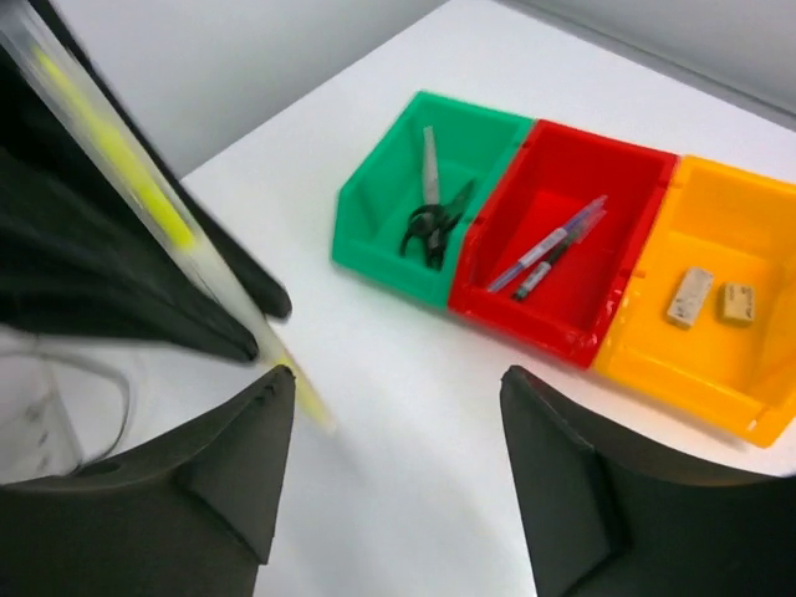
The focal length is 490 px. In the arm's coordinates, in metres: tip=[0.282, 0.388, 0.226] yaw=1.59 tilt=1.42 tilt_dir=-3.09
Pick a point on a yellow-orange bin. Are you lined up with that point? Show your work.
Yellow-orange bin: pixel (725, 223)
Spot straight below the gripper: (461, 514)
Gap right in the image ≈ 0.230 m
Gap up in the image ≈ 0.202 m
Image right, in the arm's axes = (cos(yaw), sin(yaw)) = (cos(1.59), sin(1.59)) = (-0.019, 1.000)
Image up, in the arm's axes = (-sin(yaw), cos(yaw)) = (-1.000, -0.019)
Move = gap right × image right + gap up × image up = 0.230 × (-0.019, 1.000) + 0.202 × (-1.000, -0.019) = (-0.206, 0.226) m
Target = tip + move = (0.282, 0.388) + (-0.206, 0.226) = (0.076, 0.614) m
Distance to move = √((-0.206)² + 0.226²) = 0.306 m
Lined up (within 0.02 m)? 0.306 ≥ 0.02, so no
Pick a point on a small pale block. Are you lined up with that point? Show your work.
Small pale block: pixel (694, 286)
Spot straight below the gripper: (461, 514)
Gap right in the image ≈ 0.197 m
Gap up in the image ≈ 0.155 m
Image right, in the arm's axes = (cos(yaw), sin(yaw)) = (cos(1.59), sin(1.59)) = (-0.019, 1.000)
Image up, in the arm's axes = (-sin(yaw), cos(yaw)) = (-1.000, -0.019)
Move = gap right × image right + gap up × image up = 0.197 × (-0.019, 1.000) + 0.155 × (-1.000, -0.019) = (-0.159, 0.194) m
Target = tip + move = (0.282, 0.388) + (-0.159, 0.194) = (0.123, 0.582) m
Distance to move = √((-0.159)² + 0.194²) = 0.251 m
Lined up (within 0.02 m)? 0.251 ≥ 0.02, so no
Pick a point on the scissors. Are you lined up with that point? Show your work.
Scissors: pixel (432, 223)
Spot straight below the gripper: (461, 514)
Gap right in the image ≈ -0.005 m
Gap up in the image ≈ 0.235 m
Image right, in the arm's axes = (cos(yaw), sin(yaw)) = (cos(1.59), sin(1.59)) = (-0.019, 1.000)
Image up, in the arm's axes = (-sin(yaw), cos(yaw)) = (-1.000, -0.019)
Move = gap right × image right + gap up × image up = -0.005 × (-0.019, 1.000) + 0.235 × (-1.000, -0.019) = (-0.235, -0.009) m
Target = tip + move = (0.282, 0.388) + (-0.235, -0.009) = (0.047, 0.379) m
Distance to move = √((-0.235)² + (-0.009)²) = 0.235 m
Lined up (within 0.02 m)? 0.235 ≥ 0.02, so no
